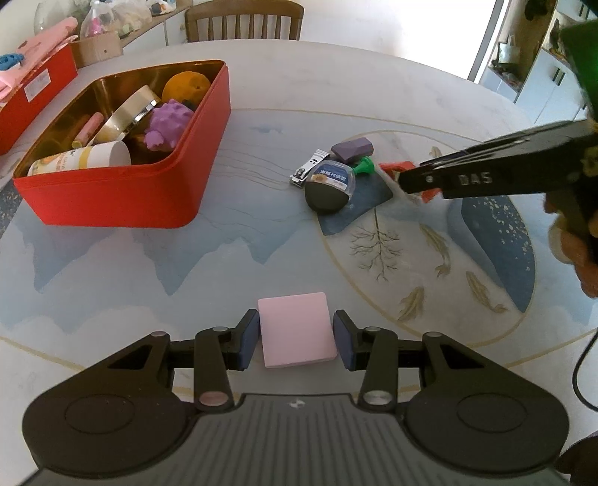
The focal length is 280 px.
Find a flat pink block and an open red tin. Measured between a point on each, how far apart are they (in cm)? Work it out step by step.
Flat pink block: pixel (295, 329), depth ~ 14.8 cm
Open red tin: pixel (123, 202), depth ~ 17.6 cm
Offset across the image ~ 14.9 cm
Depth offset = 17.6 - 14.8 = 2.8 cm
Total distance = sqrt(offset across the image**2 + depth offset**2) = sqrt(14.9**2 + 2.8**2) = 15.2 cm
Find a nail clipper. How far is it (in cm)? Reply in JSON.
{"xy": [312, 163], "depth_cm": 24.5}
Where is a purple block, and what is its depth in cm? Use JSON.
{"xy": [353, 148], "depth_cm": 25.0}
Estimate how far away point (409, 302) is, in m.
0.19
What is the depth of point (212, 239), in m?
0.20
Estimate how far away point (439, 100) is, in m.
0.37
